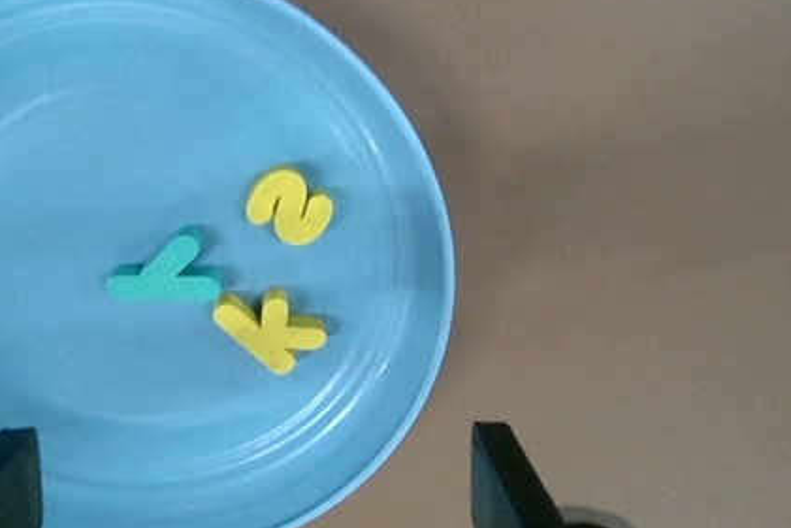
**Question:** Move the end effector until it points at the blue plate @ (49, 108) — how far in each direction, sideways and vertical? (Unit: cm)
**Answer:** Getting the TCP in line with the blue plate takes 6 centimetres to the left and 7 centimetres up.

**Question:** How far should the end effector advance along its axis to be level with the blue plate? (Unit: cm)
**Answer:** For the fingertips to be even with the blue plate, the arm must advance 6 centimetres.

